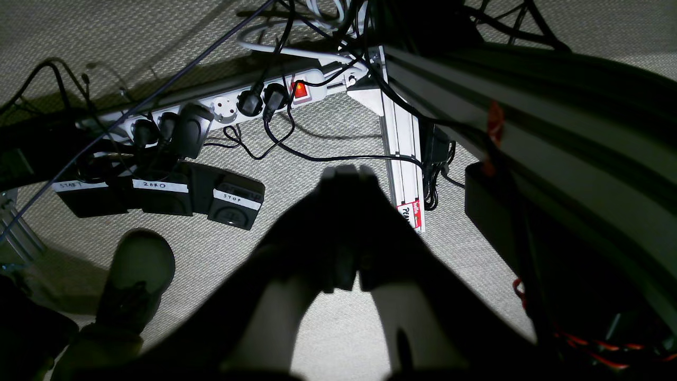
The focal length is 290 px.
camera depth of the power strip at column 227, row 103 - 0.46 m
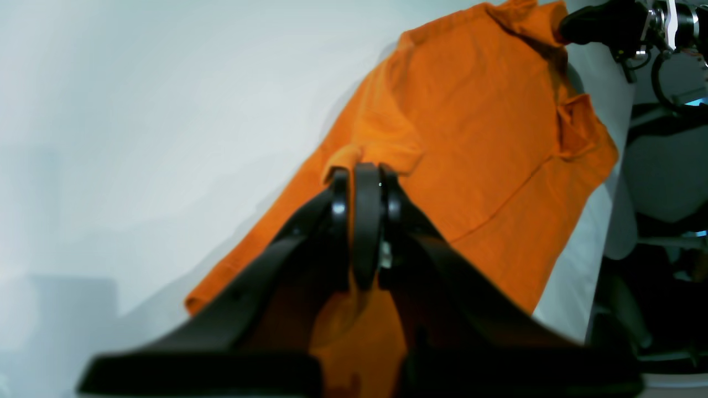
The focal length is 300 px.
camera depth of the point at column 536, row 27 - 0.38 m
